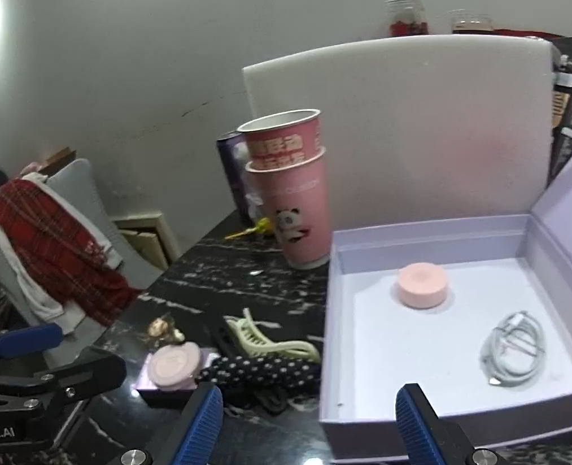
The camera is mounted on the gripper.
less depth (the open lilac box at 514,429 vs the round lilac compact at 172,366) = the open lilac box
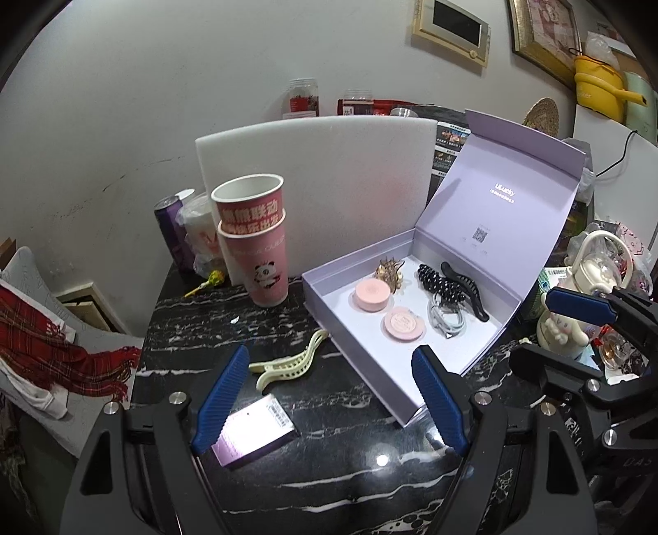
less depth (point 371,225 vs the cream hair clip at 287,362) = the cream hair clip at 287,362
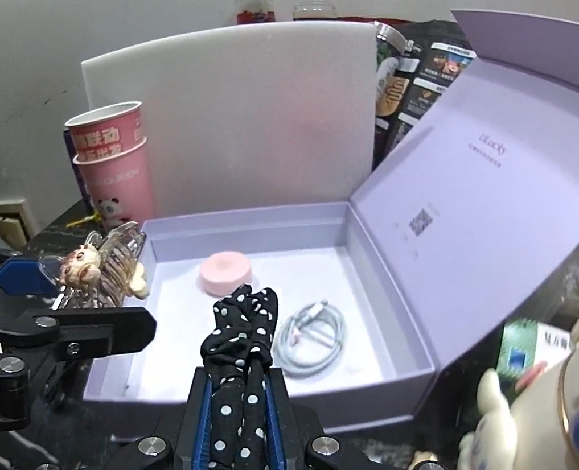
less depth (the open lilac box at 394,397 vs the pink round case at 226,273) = the open lilac box
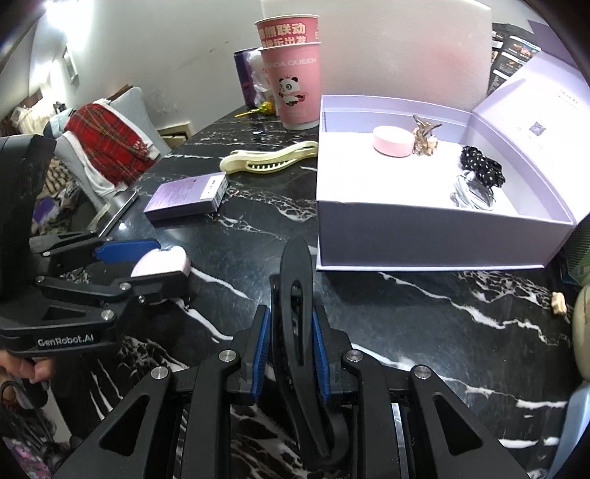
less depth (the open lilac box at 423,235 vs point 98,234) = the open lilac box at 423,235
